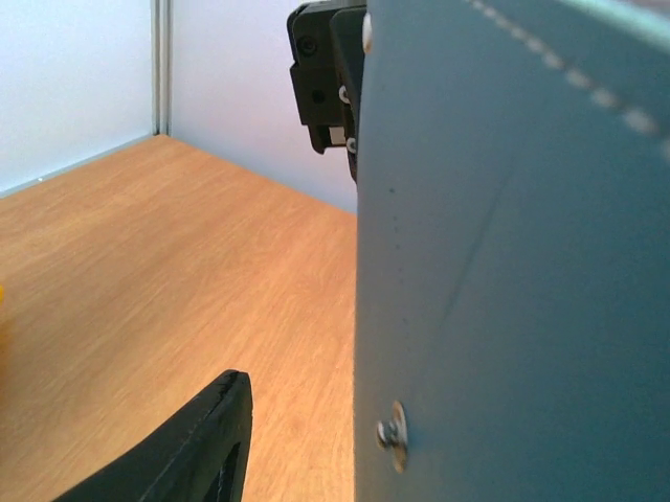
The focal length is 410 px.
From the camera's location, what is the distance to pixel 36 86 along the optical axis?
0.63 m

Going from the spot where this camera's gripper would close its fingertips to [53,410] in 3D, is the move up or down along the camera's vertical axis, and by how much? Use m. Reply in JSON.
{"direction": "down", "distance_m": 0.127}

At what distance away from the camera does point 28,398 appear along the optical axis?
0.40 m

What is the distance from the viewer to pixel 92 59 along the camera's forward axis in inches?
27.81

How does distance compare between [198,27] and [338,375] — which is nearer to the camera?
[338,375]

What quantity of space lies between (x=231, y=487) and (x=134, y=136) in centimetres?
93.3

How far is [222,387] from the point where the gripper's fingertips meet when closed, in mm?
26

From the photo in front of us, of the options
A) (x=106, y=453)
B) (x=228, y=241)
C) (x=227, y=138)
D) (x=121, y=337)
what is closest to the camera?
(x=106, y=453)

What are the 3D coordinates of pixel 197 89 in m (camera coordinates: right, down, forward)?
(-0.283, -0.334, 0.857)

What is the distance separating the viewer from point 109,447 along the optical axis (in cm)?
38.8

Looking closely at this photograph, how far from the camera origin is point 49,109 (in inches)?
26.43

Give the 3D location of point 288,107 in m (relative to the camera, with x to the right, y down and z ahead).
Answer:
(-0.085, -0.276, 0.802)

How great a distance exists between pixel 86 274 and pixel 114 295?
57mm

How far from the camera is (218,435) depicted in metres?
0.08

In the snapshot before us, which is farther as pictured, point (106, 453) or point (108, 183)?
point (108, 183)

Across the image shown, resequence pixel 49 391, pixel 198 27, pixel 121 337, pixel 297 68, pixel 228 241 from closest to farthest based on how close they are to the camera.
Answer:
pixel 297 68
pixel 49 391
pixel 121 337
pixel 228 241
pixel 198 27

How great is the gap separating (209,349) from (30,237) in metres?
0.32

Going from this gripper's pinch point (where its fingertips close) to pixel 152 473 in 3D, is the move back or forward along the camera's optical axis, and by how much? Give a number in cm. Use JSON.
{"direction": "back", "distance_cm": 4.0}

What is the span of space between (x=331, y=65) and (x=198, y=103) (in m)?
0.80

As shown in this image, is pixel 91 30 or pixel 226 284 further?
pixel 91 30

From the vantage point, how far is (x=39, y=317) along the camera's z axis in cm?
47.8

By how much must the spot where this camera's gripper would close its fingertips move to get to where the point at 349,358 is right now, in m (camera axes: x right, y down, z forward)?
(0.022, 0.112, 0.447)

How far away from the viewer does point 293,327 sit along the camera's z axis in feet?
1.84

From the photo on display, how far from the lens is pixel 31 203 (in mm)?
626

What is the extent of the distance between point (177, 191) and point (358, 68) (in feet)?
2.23

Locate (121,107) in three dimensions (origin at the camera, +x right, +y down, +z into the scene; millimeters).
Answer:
(-419, -281, 811)

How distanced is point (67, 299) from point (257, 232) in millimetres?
298
